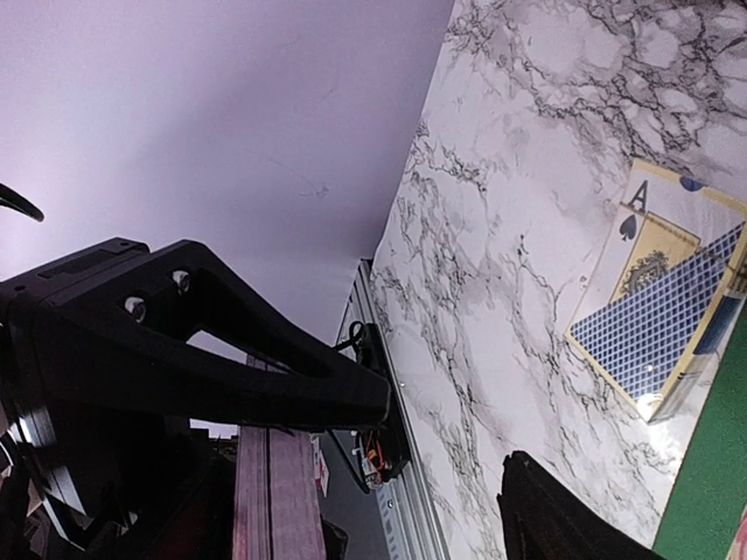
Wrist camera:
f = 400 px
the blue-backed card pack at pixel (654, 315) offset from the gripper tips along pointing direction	46 millimeters
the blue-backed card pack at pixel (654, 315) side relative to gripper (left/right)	right
